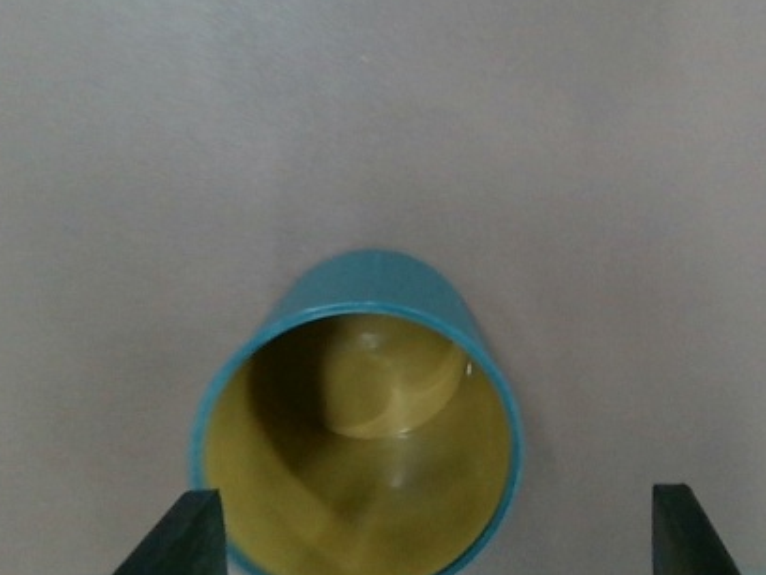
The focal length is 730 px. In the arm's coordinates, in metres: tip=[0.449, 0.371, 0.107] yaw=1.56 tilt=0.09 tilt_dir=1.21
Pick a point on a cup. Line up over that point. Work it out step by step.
Cup: pixel (361, 431)
Where the gripper would land: (431, 364)
Error right in the image: about -0.026 m
Error up in the image: about -0.023 m
Image right, in the arm's axes = (cos(yaw), sin(yaw)) = (cos(1.56), sin(1.56)) = (0.011, 1.000)
Image up, in the arm's axes = (-sin(yaw), cos(yaw)) = (-1.000, 0.011)
Move = error right * image right + error up * image up = -0.026 * (0.011, 1.000) + (-0.023) * (-1.000, 0.011) = (0.023, -0.026) m
New position = tip + move = (0.449, 0.371) + (0.023, -0.026) = (0.472, 0.345) m
Distance to move = sqrt(0.023^2 + (-0.026)^2) = 0.035 m
Lined up already (within 0.02 m)? 0.035 >= 0.02, so no
